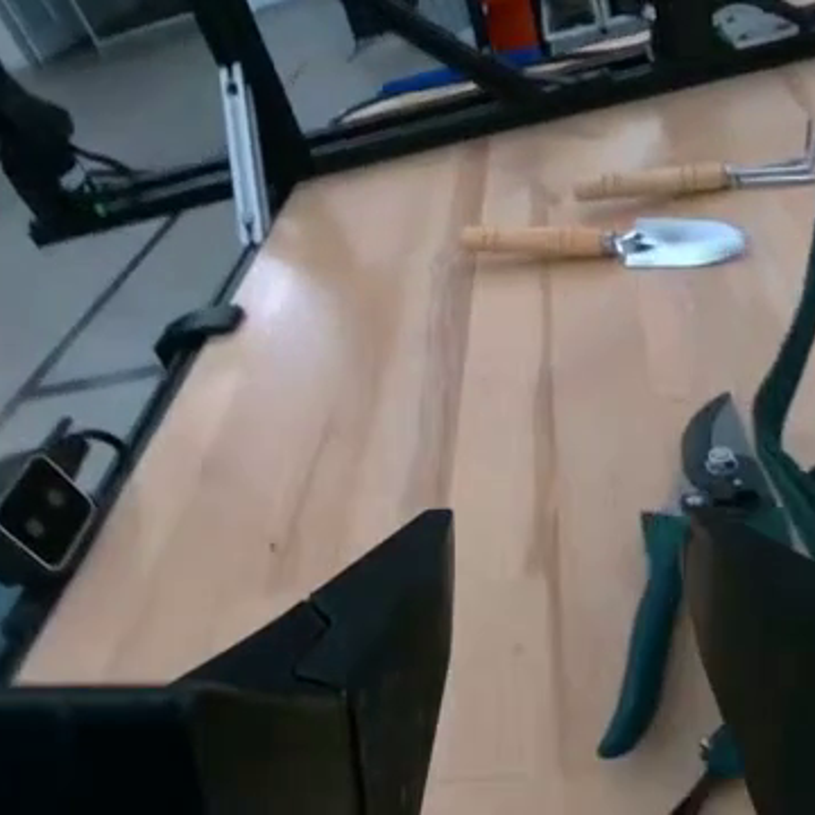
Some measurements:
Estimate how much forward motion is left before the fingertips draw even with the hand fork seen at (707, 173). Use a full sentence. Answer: Only counting the approach direction, the hand fork seen at (707, 173) is forward of the fingertip plane by 39cm.
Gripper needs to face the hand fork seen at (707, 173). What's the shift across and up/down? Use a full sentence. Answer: The planar move that aligns the end effector with the hand fork seen at (707, 173) is 12cm right and 4cm up.
